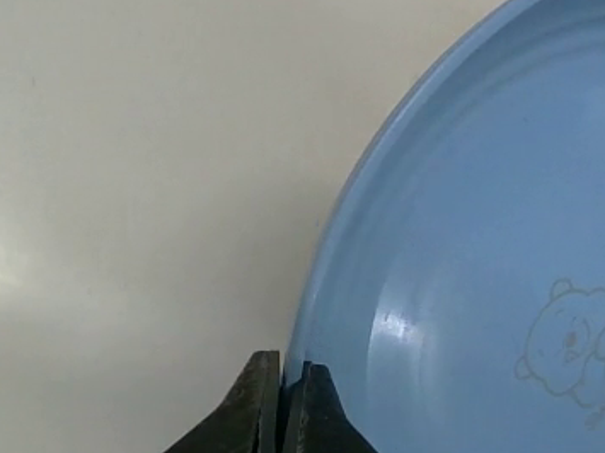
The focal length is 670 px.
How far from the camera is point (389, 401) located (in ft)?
0.53

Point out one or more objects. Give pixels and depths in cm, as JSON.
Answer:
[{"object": "blue plate", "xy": [592, 278], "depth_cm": 17.8}]

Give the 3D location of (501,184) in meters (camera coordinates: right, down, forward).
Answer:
(0.048, -0.010, 0.161)

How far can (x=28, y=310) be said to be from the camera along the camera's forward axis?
0.31 meters

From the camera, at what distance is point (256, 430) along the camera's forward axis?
97 millimetres

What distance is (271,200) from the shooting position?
1.216 feet

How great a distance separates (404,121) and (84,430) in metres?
0.24

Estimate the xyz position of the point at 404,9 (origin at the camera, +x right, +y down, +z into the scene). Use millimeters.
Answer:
(64, -134, 429)

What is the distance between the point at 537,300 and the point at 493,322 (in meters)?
0.01

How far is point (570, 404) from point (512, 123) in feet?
0.27

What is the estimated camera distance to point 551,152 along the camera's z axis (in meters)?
0.16

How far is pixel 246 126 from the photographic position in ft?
1.21

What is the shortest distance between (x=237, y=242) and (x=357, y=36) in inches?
5.81

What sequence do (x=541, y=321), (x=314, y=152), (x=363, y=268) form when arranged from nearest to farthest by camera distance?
1. (x=363, y=268)
2. (x=541, y=321)
3. (x=314, y=152)

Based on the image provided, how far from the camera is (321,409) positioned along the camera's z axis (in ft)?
0.35

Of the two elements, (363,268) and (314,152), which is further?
(314,152)

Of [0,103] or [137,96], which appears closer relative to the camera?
[0,103]

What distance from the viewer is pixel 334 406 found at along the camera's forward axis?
0.358 ft
